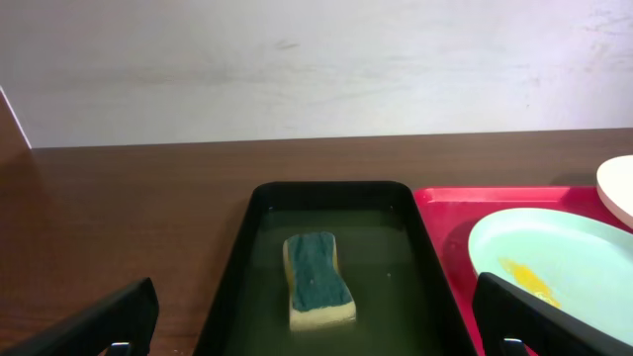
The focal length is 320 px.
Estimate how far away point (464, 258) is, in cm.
33.3
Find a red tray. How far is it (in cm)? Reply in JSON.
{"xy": [453, 207], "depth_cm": 41.2}
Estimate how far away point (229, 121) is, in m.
0.61
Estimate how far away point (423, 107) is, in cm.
60.2
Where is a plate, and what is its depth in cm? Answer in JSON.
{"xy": [557, 252], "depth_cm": 33.2}
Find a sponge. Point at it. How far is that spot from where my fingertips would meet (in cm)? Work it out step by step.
Where the fingertips would meet: pixel (313, 292), depth ≈ 9.5 cm
Sponge: pixel (321, 302), depth ≈ 25.8 cm
Forward = object depth - fingertip depth = 25.8 - 9.5 = 16.3 cm
Right of the fingertips ≈ 0.5 cm
Down from the fingertips ≈ 6.6 cm
Straight-line distance = √(forward² + right² + down²) = √(16.3² + 0.5² + 6.6²) = 17.6 cm
